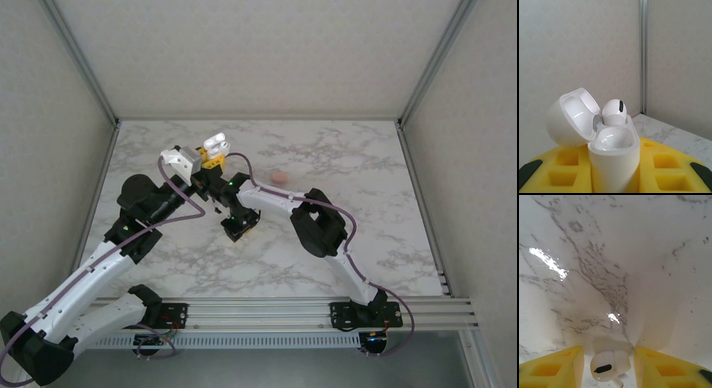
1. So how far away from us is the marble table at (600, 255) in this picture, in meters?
0.066
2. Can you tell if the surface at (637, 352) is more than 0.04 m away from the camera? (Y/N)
Y
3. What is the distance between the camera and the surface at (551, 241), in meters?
0.064
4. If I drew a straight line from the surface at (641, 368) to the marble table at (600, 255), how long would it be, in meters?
0.055
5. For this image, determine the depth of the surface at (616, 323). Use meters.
0.083
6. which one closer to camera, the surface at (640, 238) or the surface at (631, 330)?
surface at (640, 238)
